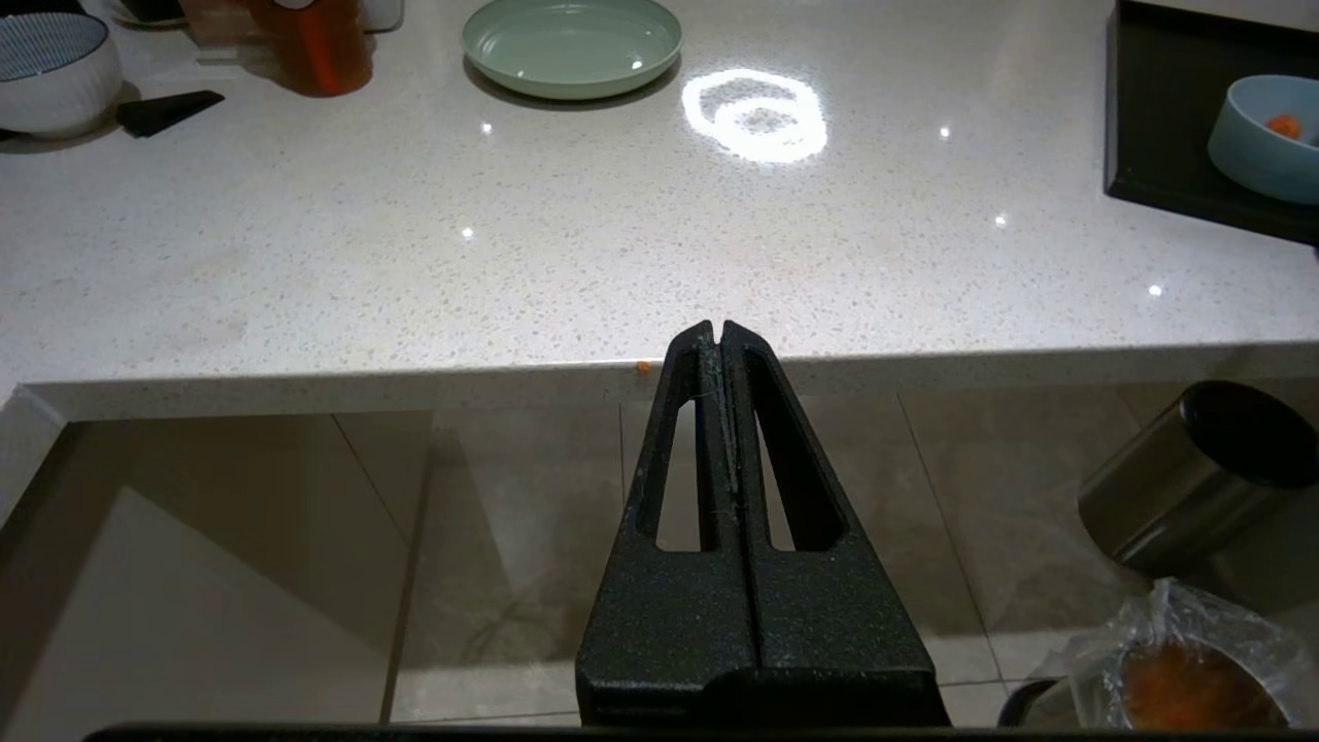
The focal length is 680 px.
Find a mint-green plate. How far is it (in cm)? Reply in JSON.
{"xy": [574, 44], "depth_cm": 63.4}
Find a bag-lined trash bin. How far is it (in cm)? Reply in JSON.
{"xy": [1185, 680], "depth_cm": 85.5}
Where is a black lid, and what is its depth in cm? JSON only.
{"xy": [1253, 433], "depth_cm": 107.4}
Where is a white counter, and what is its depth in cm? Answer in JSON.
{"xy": [515, 259], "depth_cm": 44.7}
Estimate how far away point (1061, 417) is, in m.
1.467
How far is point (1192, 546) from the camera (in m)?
1.149
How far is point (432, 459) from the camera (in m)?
1.356
